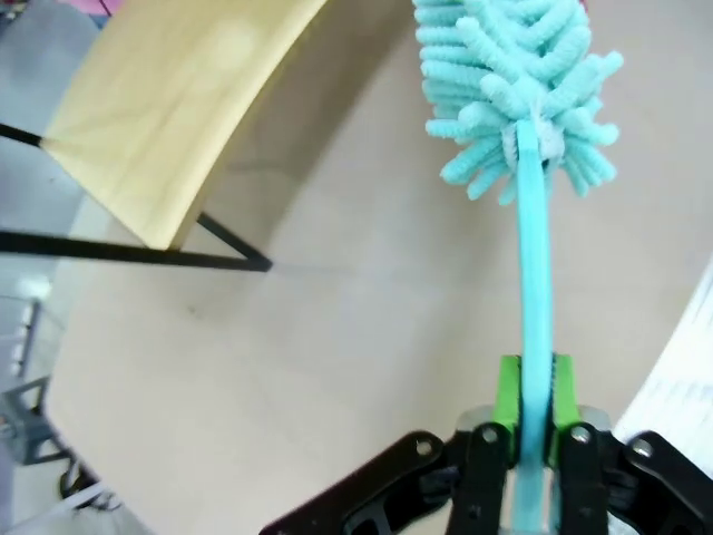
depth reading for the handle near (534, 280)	0.12 m
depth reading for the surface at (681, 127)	0.34 m
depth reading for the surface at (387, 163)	0.37 m
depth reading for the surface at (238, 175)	0.39 m
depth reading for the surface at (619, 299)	0.34 m
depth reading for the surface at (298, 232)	0.38 m
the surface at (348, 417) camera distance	0.38 m
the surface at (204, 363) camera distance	0.40 m
